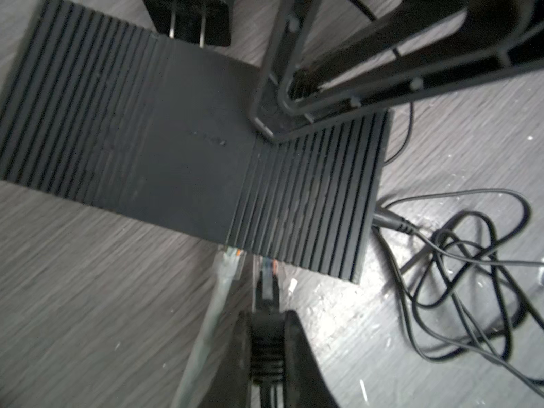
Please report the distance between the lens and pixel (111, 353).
10.1 cm.
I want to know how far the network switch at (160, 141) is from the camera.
8.6 cm.
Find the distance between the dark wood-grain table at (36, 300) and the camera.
9.9 cm.
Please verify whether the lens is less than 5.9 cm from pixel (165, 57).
No.
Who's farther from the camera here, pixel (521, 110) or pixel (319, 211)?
Pixel (521, 110).
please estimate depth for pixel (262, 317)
8.8 cm.
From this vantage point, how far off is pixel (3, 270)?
9.7 cm.
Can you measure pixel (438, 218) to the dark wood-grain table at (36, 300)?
19.4 cm.
